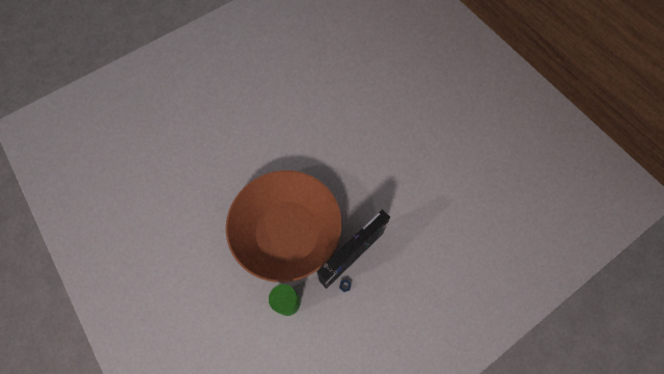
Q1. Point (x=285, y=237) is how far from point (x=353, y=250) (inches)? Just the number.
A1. 5.5

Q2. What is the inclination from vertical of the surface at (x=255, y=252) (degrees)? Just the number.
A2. 38

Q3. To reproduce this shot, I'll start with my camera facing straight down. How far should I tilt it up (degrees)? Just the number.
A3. 21

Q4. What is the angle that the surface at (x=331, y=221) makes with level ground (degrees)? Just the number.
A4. 55

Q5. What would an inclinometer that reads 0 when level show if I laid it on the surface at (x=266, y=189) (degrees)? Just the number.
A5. 55

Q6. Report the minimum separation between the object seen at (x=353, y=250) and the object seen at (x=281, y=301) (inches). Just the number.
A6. 1.4

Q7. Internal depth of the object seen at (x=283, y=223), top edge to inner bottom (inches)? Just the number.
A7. 1.8

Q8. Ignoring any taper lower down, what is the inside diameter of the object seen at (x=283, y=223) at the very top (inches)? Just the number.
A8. 6.3

